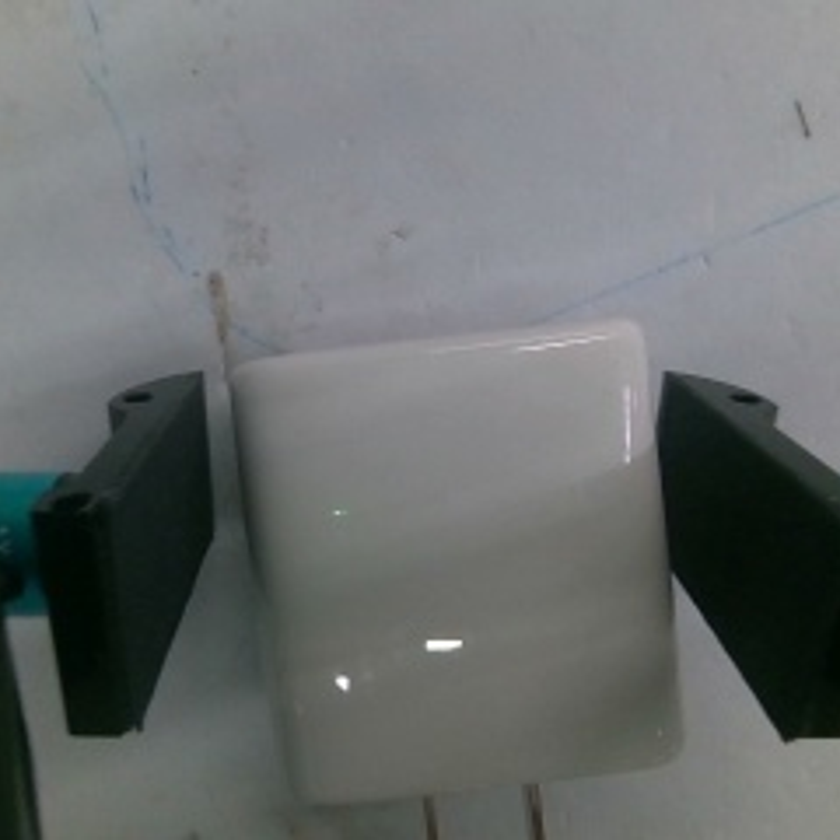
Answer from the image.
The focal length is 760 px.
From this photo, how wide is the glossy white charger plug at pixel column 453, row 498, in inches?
Roughly 1.7 in.

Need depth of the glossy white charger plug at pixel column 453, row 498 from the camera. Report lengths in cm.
The camera is 7.8 cm from the glossy white charger plug at pixel column 453, row 498.

